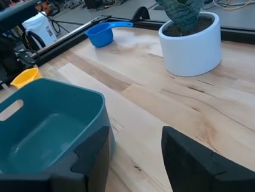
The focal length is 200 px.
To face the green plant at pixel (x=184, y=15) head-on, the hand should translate 9.4 cm right and 7.4 cm up.
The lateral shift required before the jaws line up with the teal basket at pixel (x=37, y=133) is 15.8 cm left.
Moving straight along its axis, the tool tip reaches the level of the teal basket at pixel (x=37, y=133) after 21.9 cm.
